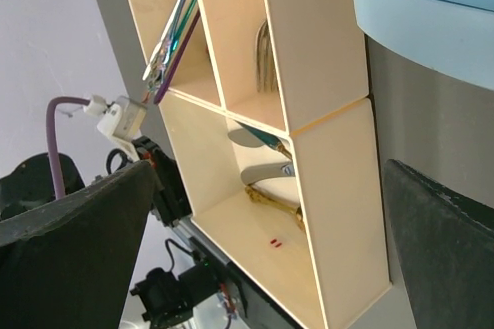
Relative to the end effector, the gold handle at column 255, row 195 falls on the left.
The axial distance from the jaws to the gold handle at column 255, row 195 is 13.2 cm.
